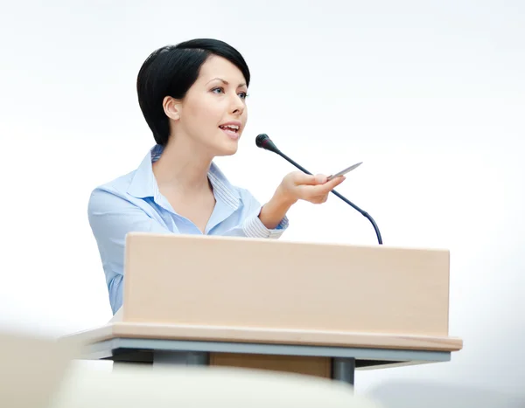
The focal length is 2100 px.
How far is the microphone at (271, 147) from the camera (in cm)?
425.3
